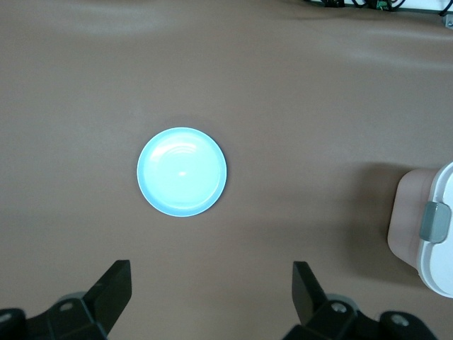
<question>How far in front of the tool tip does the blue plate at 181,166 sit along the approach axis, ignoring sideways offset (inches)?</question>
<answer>16.6 in.</answer>
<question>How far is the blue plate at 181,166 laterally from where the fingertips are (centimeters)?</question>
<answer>Left 9.0 cm.</answer>
